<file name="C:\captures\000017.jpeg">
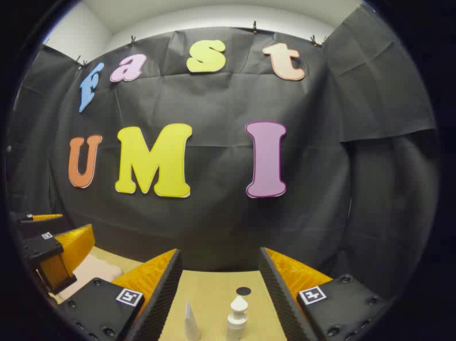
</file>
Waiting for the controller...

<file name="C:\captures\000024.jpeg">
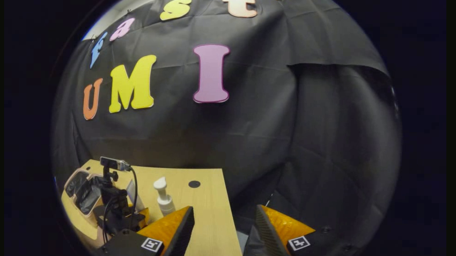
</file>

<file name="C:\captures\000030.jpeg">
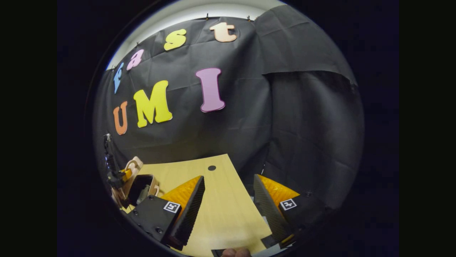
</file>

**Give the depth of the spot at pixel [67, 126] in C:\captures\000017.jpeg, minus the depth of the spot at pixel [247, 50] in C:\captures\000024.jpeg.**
0.104 m

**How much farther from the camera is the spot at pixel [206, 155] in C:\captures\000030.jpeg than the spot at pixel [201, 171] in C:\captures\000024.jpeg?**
0.121 m

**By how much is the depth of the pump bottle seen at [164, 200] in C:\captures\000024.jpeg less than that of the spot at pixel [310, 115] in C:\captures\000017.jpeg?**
0.396 m

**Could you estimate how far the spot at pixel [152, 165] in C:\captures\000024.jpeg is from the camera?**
0.757 m

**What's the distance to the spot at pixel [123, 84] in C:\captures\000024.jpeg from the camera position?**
0.651 m

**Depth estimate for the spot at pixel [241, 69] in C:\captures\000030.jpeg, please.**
0.682 m

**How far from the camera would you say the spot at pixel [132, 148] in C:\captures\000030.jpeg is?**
0.704 m

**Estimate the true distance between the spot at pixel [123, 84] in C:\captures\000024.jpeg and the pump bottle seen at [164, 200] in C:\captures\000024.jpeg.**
0.712 m

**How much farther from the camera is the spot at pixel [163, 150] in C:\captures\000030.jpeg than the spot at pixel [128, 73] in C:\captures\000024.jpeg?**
0.140 m

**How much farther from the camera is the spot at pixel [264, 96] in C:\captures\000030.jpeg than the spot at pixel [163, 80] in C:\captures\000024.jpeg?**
0.104 m

